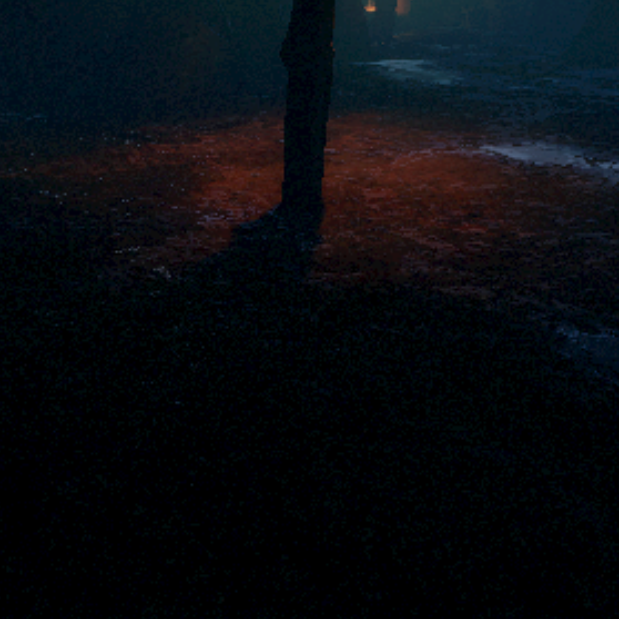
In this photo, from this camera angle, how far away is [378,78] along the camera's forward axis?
1327 centimetres

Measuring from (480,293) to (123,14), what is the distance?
9.26m

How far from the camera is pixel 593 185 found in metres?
7.42

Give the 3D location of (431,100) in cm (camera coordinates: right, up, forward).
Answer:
(177, 324, 1129)

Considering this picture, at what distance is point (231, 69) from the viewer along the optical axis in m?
12.4

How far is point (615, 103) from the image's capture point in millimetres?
10965

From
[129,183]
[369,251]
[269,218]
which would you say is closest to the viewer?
[369,251]

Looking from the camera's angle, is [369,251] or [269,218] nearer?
[369,251]

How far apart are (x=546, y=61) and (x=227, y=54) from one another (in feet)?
24.9

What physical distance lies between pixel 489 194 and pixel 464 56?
11.2 meters

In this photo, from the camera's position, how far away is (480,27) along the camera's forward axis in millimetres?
23211

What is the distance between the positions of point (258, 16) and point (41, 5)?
5042mm

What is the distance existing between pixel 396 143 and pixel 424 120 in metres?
1.46

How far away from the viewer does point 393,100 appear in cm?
1186

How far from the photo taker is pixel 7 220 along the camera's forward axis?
5.80m

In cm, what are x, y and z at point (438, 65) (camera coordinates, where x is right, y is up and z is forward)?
(245, 495, 1473)

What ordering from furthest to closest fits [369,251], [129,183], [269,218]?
[129,183], [269,218], [369,251]

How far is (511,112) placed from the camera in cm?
1049

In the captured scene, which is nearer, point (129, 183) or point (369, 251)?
point (369, 251)

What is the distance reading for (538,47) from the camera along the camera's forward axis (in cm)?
1912

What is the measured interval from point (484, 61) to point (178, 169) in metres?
11.0

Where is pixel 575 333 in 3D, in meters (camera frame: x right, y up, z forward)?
(1.49, -0.11, 4.59)
